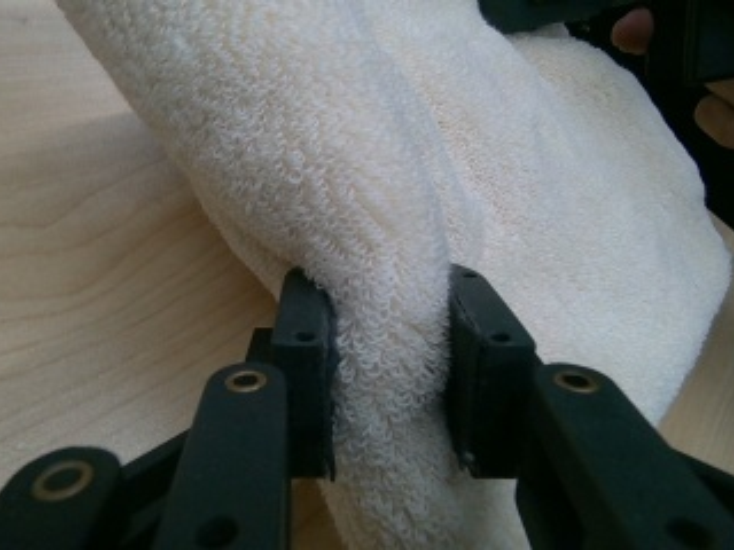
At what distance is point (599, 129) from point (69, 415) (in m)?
0.19

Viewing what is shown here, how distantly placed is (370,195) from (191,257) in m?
0.09

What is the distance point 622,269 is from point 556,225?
0.03 meters

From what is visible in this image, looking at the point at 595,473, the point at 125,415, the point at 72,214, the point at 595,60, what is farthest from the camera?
the point at 595,60

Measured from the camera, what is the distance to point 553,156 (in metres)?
0.16

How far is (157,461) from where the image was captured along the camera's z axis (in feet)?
0.21

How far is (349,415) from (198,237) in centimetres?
9.7

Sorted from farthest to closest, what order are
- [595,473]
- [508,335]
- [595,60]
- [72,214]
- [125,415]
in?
[595,60], [72,214], [125,415], [508,335], [595,473]

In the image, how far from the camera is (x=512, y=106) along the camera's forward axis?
0.16 metres

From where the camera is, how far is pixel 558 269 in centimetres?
13.6

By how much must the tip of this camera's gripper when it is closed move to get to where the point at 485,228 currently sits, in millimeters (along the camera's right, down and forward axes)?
(27, -18, 10)

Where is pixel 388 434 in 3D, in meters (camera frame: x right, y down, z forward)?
(0.003, 0.026, 0.082)

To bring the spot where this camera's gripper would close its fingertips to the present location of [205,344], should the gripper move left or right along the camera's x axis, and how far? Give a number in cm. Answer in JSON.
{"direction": "left", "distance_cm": 4.7}

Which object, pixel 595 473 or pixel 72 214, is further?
pixel 72 214

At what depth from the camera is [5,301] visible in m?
0.12

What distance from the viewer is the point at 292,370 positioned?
7.3cm

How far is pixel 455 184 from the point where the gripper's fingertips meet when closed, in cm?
3.4

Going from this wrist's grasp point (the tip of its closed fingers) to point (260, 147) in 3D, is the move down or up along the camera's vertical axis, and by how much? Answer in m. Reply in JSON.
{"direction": "up", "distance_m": 0.028}

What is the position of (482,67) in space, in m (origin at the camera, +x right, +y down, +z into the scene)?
(0.036, -0.065, 0.157)

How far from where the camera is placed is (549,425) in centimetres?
6.6

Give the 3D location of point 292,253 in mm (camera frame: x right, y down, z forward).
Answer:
(-13, -4, 88)

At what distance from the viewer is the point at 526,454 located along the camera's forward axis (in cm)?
7.6

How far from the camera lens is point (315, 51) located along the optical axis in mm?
85

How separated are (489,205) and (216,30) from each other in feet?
0.25

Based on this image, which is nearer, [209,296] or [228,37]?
[228,37]

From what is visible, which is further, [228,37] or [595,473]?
[228,37]

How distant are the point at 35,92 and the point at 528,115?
0.546 ft
